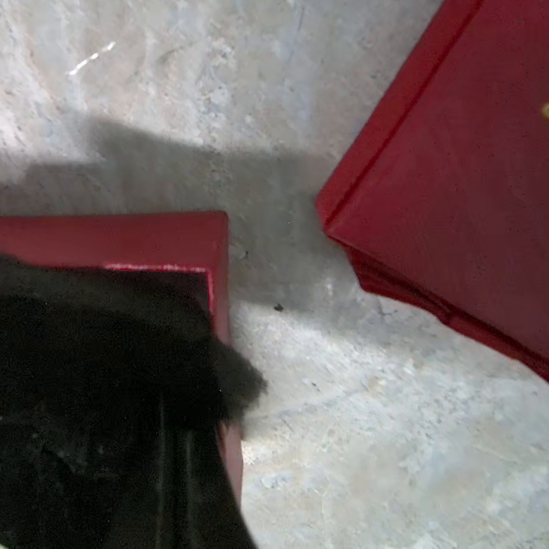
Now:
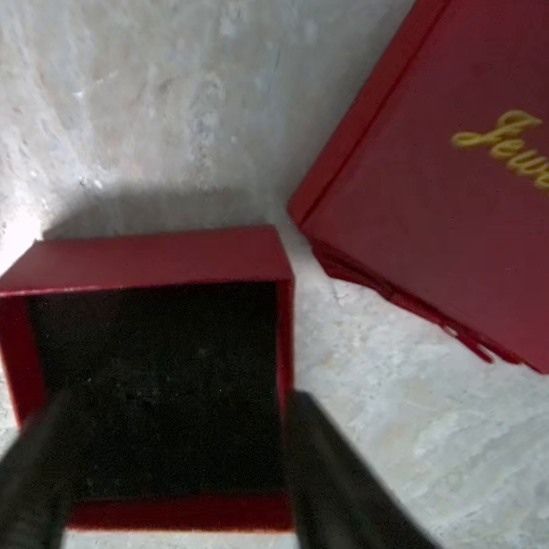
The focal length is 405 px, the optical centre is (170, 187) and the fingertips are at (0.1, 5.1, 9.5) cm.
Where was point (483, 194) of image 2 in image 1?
out of view
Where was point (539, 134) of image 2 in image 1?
out of view
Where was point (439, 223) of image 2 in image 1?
[523, 226]
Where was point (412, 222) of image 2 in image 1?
[483, 224]
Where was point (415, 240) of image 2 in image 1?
[487, 248]
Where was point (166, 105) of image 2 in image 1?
[167, 81]
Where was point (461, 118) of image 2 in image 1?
out of view
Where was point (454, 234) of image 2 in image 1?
[545, 242]
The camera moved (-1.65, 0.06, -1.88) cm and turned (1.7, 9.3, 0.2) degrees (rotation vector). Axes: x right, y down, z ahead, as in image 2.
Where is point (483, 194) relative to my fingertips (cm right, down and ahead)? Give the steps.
Same point in image 1: out of view, so can't triangulate
Estimated depth ≈ 10.4 cm
Right of the camera = (x − centre x) × depth ÷ focal length = (483 − 170) × 10.4 ÷ 405 = 8.0 cm
Down from the camera = (y − centre y) × depth ÷ focal length = (194 − 187) × 10.4 ÷ 405 = 0.2 cm
Offset = (right, down, depth) − fingertips = (8.0, 0.2, 10.4) − (0.1, 5.1, 9.5) = (7.9, -4.9, 0.9) cm
Between the fingers? no
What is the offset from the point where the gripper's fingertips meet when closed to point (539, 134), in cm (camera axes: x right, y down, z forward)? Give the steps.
Same point in image 1: out of view, so can't triangulate
Estimated depth ≈ 10.0 cm
Right of the camera = (x − centre x) × depth ÷ focal length = (539 − 170) × 10.0 ÷ 405 = 9.1 cm
Down from the camera = (y − centre y) × depth ÷ focal length = (134 − 187) × 10.0 ÷ 405 = -1.3 cm
Offset = (right, down, depth) − fingertips = (9.1, -1.3, 10.0) − (0.1, 5.1, 9.5) = (9.0, -6.4, 0.5) cm
Between the fingers? no
